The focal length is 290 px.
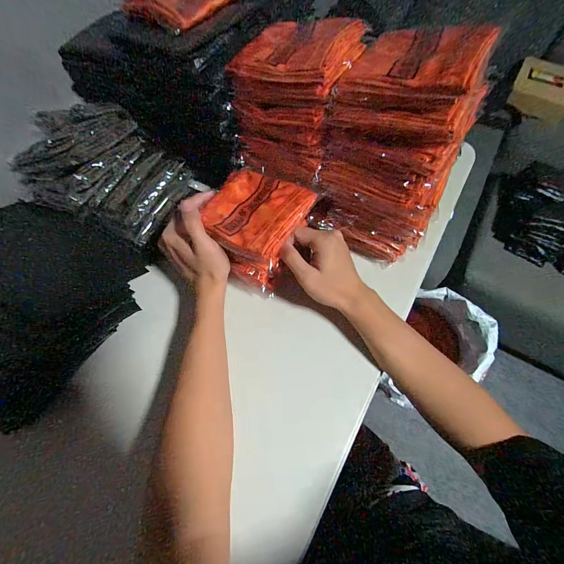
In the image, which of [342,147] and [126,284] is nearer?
[342,147]

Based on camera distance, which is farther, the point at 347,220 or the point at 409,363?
the point at 347,220

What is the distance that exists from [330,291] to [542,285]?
1.145 m

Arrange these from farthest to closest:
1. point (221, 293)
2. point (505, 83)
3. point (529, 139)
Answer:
point (505, 83), point (529, 139), point (221, 293)

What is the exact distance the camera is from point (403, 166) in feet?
1.043

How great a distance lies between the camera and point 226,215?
0.367 metres

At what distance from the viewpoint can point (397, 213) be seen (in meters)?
0.364

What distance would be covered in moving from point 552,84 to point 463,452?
5.044ft

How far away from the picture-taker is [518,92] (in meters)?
1.302

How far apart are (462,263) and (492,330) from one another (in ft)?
2.015

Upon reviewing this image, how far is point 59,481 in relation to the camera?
364 mm

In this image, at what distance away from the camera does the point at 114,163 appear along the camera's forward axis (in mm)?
427

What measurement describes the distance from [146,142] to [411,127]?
37.4 centimetres

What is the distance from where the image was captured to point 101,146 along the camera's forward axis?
41.3cm

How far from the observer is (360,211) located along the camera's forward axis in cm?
39.1

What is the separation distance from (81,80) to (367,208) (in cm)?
45.8

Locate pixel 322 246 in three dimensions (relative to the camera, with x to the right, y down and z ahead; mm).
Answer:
(48, -42, 350)

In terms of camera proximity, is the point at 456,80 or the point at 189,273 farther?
the point at 189,273

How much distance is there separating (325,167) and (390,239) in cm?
13.2

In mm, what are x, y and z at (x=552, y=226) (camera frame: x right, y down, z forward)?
(869, -178, 947)

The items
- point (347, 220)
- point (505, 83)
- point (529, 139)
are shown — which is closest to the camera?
point (347, 220)

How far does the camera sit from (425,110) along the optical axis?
272 millimetres

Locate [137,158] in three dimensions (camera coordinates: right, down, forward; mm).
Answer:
(-219, -187, 447)
